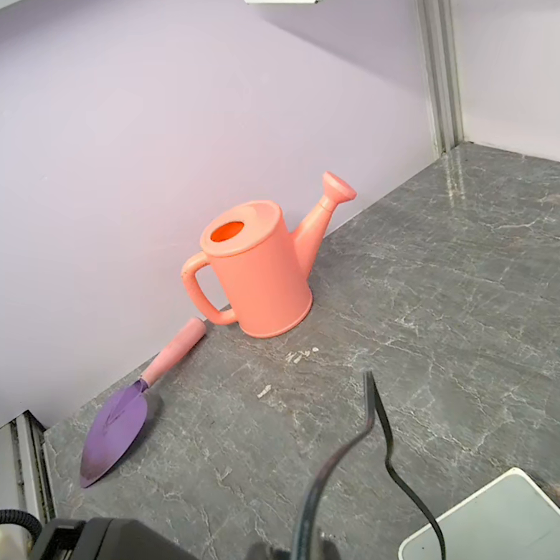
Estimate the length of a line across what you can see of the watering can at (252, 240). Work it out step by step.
Physical size ≈ 12.4 cm
Endpoints: (210, 223), (312, 264)
Size in the image = √((312 − 210)² + (264 − 223)²) = 110 px
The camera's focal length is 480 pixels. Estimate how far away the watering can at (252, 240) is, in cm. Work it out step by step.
Depth = focal length × physical size ÷ size in the image = 480 × 12.4 ÷ 110 = 54.1 cm
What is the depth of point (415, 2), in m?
0.682
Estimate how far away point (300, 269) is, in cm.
55.7
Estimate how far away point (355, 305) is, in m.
0.555
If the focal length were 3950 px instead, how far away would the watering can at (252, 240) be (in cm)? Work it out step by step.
Depth = focal length × physical size ÷ size in the image = 3950 × 12.4 ÷ 110 = 445.3 cm
